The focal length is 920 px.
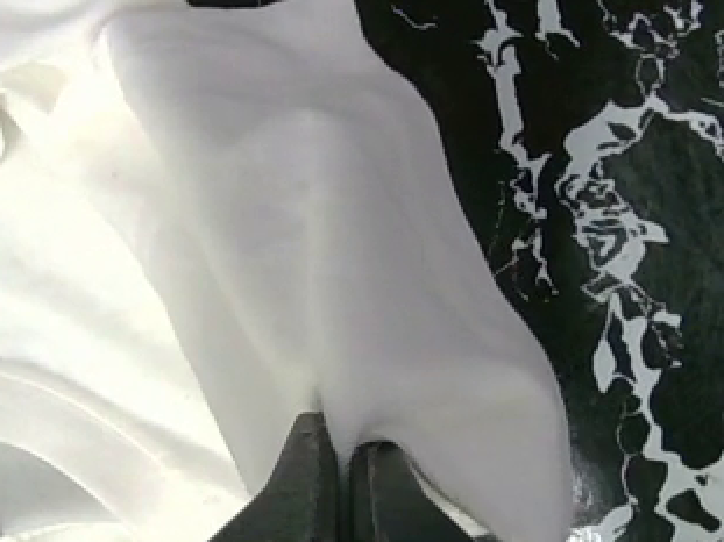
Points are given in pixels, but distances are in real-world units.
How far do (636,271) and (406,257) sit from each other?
118 mm

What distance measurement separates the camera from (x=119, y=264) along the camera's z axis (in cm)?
26.6

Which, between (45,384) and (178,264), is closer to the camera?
(178,264)

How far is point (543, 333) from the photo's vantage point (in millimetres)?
276

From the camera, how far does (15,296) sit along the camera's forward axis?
0.279m

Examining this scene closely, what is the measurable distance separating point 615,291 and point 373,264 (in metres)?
0.124

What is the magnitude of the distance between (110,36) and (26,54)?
28 mm

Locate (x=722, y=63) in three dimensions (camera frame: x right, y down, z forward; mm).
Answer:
(100, -57, 256)

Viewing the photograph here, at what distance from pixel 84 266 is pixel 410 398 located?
0.494 feet

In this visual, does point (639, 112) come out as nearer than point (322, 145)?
No

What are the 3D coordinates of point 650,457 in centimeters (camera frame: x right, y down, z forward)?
(8.9, 5.8, 27.8)

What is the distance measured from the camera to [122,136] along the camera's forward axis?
0.253 meters

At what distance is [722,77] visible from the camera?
0.843 ft

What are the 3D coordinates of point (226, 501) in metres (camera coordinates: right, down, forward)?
(-0.041, 0.070, 0.273)

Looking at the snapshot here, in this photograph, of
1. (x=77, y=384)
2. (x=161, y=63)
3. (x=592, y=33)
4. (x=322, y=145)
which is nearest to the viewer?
(x=322, y=145)

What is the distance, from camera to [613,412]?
277 millimetres

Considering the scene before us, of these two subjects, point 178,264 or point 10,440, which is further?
point 10,440

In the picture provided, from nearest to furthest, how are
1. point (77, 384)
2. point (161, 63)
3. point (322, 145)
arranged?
point (322, 145) → point (161, 63) → point (77, 384)

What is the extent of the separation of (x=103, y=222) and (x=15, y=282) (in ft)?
0.130

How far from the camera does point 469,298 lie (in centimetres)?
17.8

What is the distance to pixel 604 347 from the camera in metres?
0.274

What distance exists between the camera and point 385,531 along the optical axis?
0.094 m

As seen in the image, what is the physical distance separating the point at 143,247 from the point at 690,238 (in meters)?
0.156
